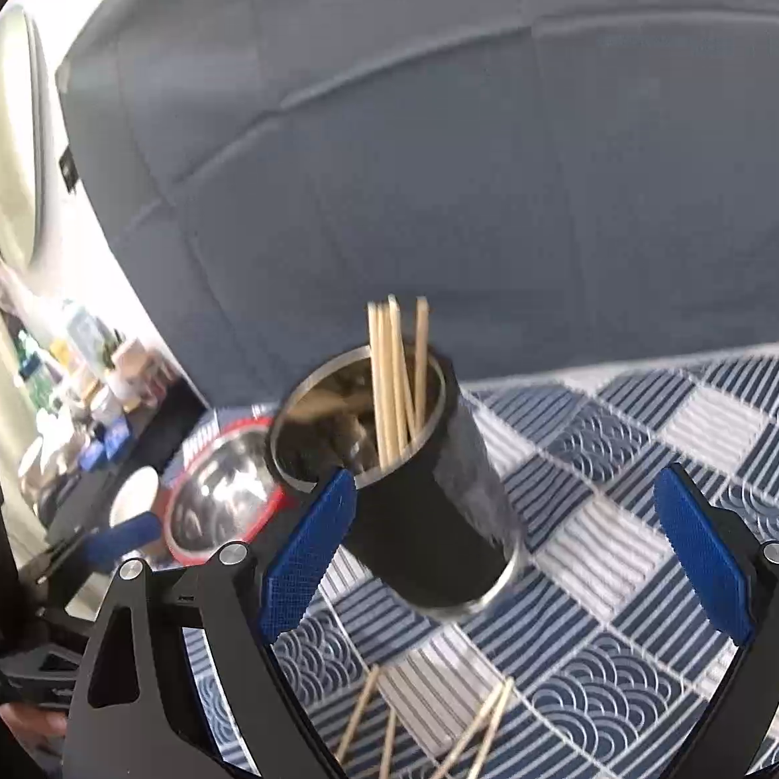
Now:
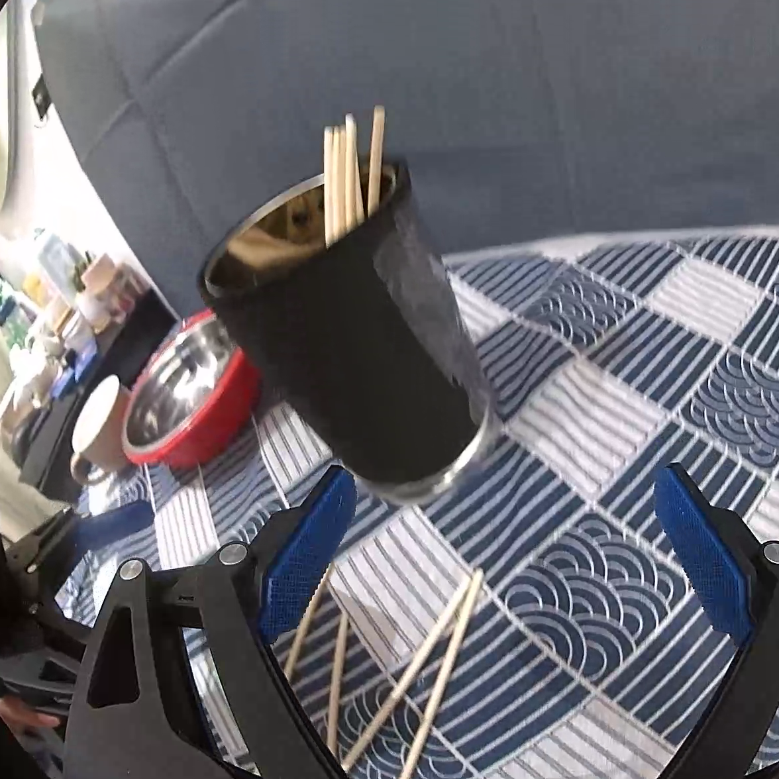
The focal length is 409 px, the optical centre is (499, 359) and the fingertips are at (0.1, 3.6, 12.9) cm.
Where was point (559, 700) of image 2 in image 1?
[575, 775]
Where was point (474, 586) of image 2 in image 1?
[506, 690]
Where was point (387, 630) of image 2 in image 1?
[431, 723]
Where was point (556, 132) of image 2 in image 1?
[578, 272]
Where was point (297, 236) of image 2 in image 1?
[340, 390]
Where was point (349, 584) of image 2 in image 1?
[396, 686]
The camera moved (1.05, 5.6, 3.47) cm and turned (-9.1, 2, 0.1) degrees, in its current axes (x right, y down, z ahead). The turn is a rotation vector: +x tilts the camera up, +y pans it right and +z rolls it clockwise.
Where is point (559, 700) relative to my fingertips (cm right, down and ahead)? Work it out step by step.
Match in image 1: (575, 775)
Lens distortion: too large to triangulate
Depth by eye ≈ 14.2 cm
Right of the camera ≈ 2.9 cm
Down from the camera ≈ 16.2 cm
Offset = (right, down, depth) − fingertips = (2.9, 16.2, 14.2) − (0.1, 3.6, 12.9) = (2.8, 12.6, 1.3) cm
If I closed now, would that point be between the fingertips? no
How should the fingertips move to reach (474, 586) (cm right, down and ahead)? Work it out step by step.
Match in image 1: (506, 690)
Lens distortion: too large to triangulate
Depth by eye ≈ 19.0 cm
Right of the camera ≈ -1.3 cm
Down from the camera ≈ 11.9 cm
Offset = (right, down, depth) − fingertips = (-1.3, 11.9, 19.0) − (0.1, 3.6, 12.9) = (-1.4, 8.3, 6.1) cm
If I closed now, would that point be between the fingertips? no
